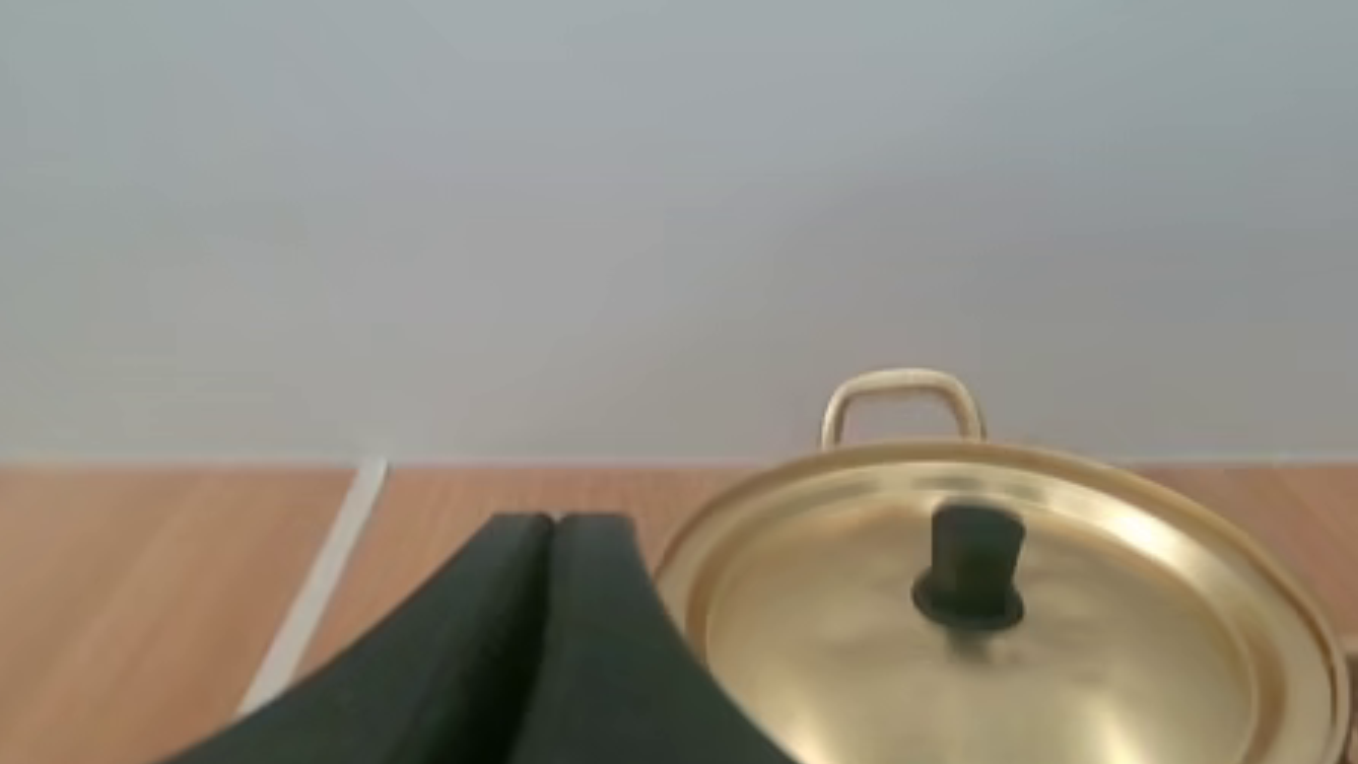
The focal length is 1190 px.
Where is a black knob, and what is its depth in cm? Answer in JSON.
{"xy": [969, 564], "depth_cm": 28.4}
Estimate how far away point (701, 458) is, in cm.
52.0
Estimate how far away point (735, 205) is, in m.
0.477
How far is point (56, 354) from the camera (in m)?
0.506
